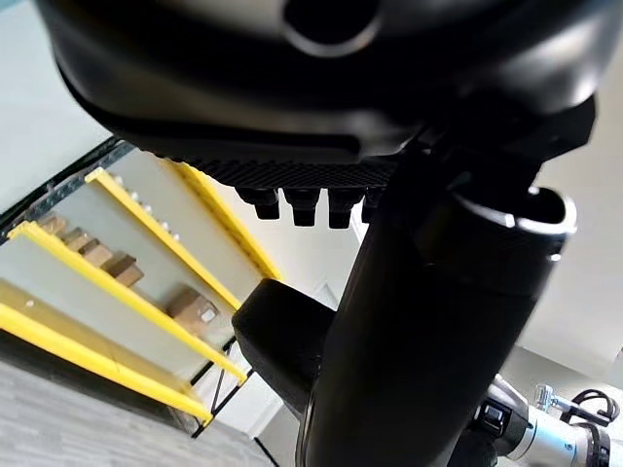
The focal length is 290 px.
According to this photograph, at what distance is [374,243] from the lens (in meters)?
0.06

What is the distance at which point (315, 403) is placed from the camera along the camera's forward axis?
0.08 metres

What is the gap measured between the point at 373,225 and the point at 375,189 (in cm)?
3.0

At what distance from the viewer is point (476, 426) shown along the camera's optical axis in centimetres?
28.1

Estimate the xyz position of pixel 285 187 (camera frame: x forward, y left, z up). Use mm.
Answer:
(80, 11, 15)

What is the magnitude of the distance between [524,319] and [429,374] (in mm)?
22

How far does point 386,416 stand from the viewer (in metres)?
0.07

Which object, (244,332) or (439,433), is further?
(244,332)

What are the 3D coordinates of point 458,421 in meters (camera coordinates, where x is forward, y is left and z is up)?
(0.071, -0.032, -0.043)

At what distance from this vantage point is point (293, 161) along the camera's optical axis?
62 millimetres

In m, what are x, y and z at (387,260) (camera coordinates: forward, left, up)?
(0.061, -0.013, -0.003)

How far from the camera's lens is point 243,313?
6.30 inches

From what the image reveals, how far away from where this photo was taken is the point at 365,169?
2.55 inches

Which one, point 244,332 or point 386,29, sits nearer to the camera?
point 386,29

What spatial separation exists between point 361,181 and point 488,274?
0.109 feet

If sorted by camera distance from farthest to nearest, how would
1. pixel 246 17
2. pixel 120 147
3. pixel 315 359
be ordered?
pixel 120 147, pixel 315 359, pixel 246 17

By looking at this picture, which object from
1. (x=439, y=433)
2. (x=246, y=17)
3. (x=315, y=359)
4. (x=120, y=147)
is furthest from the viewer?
(x=120, y=147)

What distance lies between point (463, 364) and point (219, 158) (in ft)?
0.23

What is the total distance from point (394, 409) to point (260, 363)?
0.10 meters

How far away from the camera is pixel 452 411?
0.07 m

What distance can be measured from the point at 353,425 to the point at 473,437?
26.1cm

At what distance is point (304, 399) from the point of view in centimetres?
13.1
